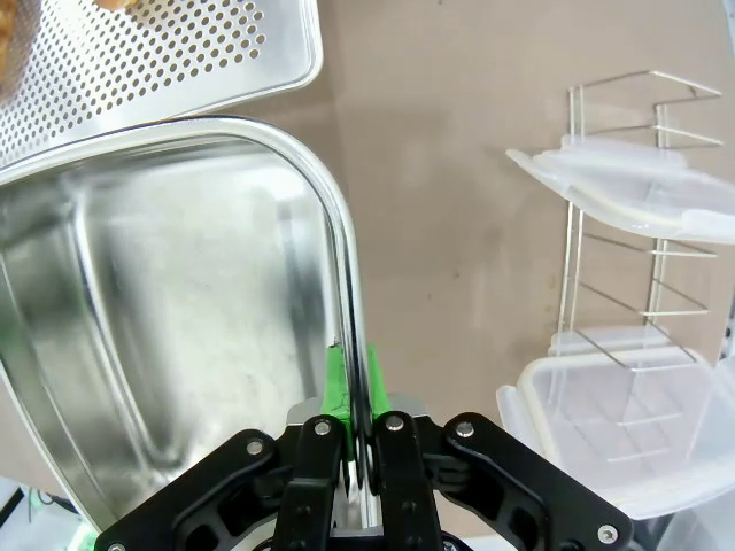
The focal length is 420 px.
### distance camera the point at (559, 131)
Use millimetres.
286 mm.

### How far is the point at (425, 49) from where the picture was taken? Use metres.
0.278 m.

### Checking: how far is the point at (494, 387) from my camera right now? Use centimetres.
32.8 cm.

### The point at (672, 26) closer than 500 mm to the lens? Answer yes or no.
Yes.

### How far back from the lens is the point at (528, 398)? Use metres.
0.328 m.

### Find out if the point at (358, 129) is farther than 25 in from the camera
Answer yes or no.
No.

